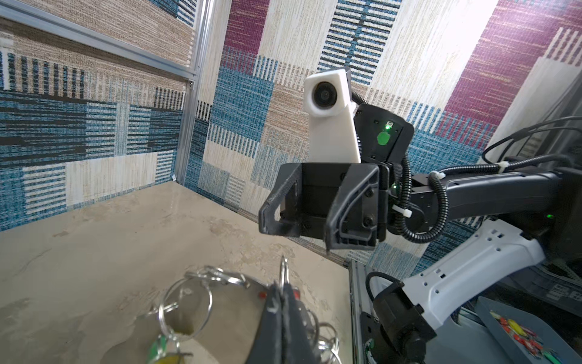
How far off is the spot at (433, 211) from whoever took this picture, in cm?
The camera is 26.3 centimetres from the spot at (433, 211).
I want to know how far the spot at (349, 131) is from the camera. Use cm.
The depth is 18.1 centimetres.
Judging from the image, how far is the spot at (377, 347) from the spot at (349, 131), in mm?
Looks like 404 millimetres.
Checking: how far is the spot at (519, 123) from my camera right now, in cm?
51.6 centimetres or so.
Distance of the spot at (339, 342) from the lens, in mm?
Maybe 415 millimetres.
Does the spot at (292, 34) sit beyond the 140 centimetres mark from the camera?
No.
